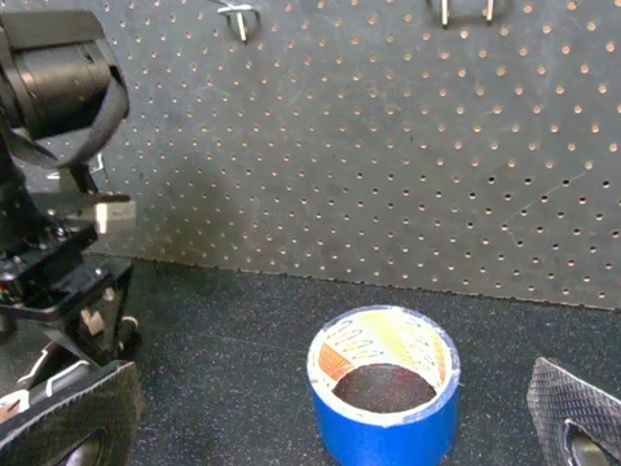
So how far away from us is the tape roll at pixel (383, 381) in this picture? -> Roughly 29.3 centimetres from the viewpoint.
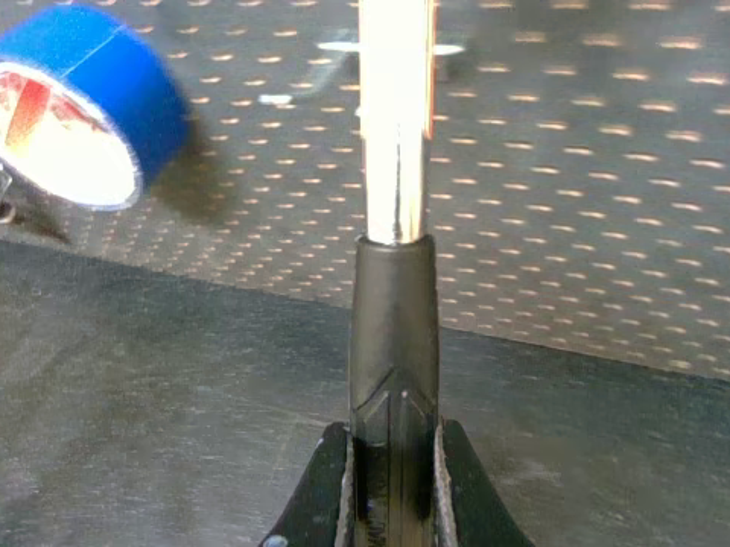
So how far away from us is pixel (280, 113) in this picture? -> Roughly 26.1 centimetres from the viewpoint.
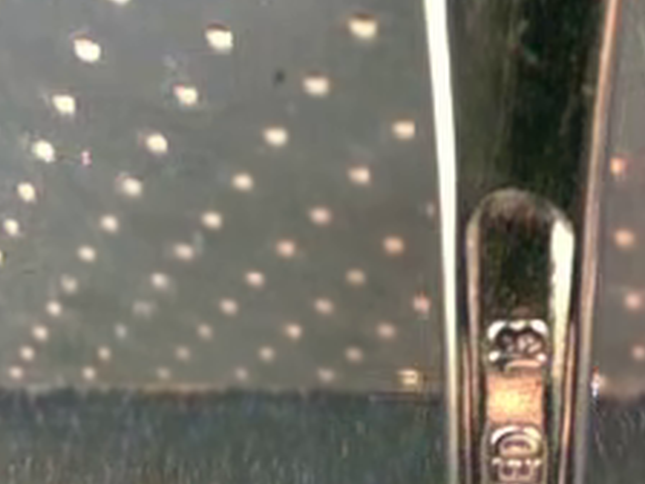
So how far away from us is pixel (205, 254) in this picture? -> Roughly 23.1 centimetres from the viewpoint.
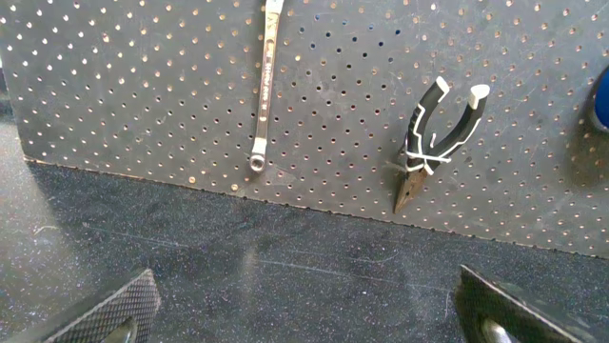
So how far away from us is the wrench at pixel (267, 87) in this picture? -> Roughly 31.1 centimetres from the viewpoint.
